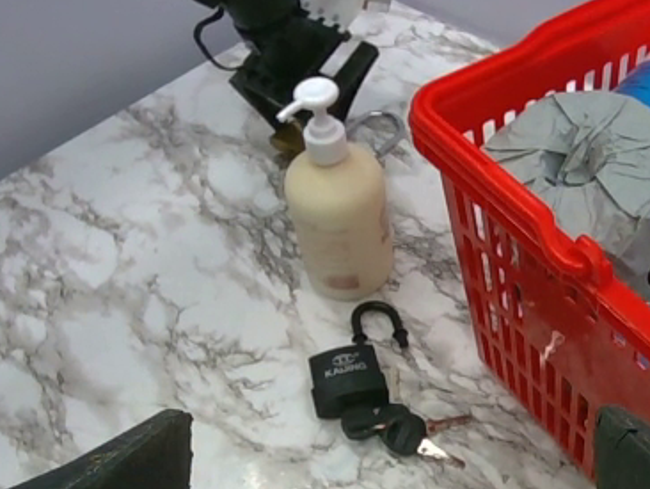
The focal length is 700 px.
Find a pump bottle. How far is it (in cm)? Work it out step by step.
Location: (336, 182)
Opposite edges: (285, 194), (384, 182)
Size in the image = sqrt((384 - 285)^2 + (194 - 182)^2) = 100 px
Physical size: about 7.5 cm
Depth = focal length * physical size / size in the image = 700 * 7.5 / 100 = 52.5 cm
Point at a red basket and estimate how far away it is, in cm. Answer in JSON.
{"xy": [565, 335], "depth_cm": 38.2}
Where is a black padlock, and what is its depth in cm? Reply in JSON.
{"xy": [348, 377], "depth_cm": 52.5}
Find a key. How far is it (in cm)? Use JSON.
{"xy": [404, 436], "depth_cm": 51.0}
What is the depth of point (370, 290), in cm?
59.9
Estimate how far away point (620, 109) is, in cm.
36.7
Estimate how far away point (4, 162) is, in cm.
75.6
